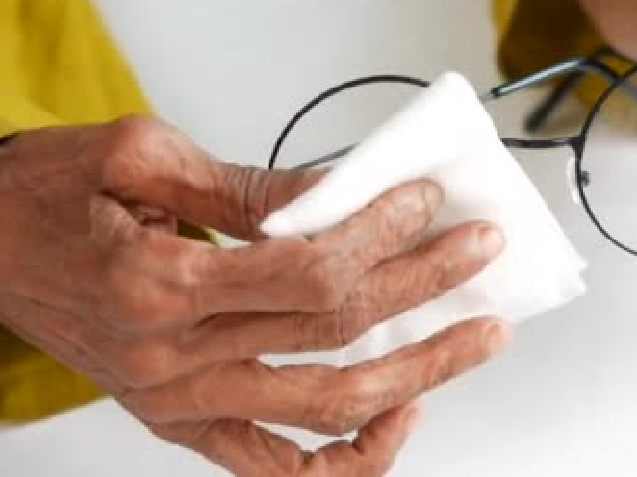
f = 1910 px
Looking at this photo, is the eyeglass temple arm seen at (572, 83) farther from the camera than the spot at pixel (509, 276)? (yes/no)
yes
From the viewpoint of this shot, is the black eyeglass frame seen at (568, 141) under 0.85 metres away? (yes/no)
yes
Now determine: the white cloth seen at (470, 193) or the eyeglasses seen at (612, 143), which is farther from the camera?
the eyeglasses
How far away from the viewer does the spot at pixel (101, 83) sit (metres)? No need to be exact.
approx. 0.53 metres
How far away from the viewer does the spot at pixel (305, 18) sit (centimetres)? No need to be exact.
approx. 57 centimetres
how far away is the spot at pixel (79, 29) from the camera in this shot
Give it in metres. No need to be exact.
approx. 0.53 metres
